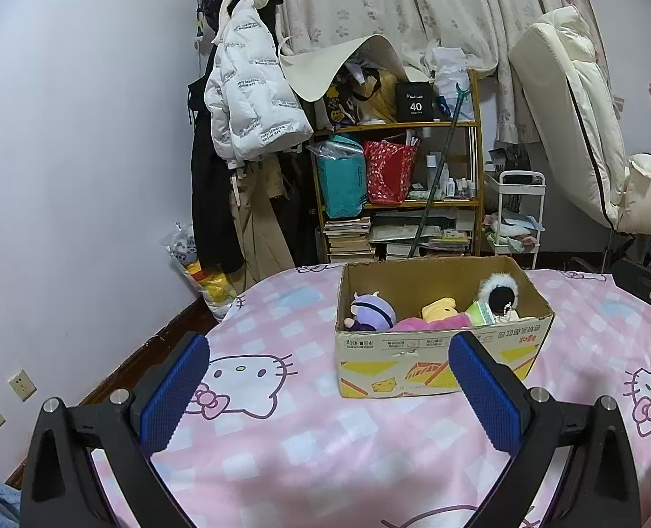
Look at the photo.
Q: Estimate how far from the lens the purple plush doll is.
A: 358 millimeters
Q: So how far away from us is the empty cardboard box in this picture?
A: not in the image
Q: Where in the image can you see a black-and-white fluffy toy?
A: (496, 292)
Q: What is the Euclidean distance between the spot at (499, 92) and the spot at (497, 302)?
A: 1178 millimeters
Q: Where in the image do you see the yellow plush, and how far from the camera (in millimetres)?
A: (440, 308), 368 millimeters
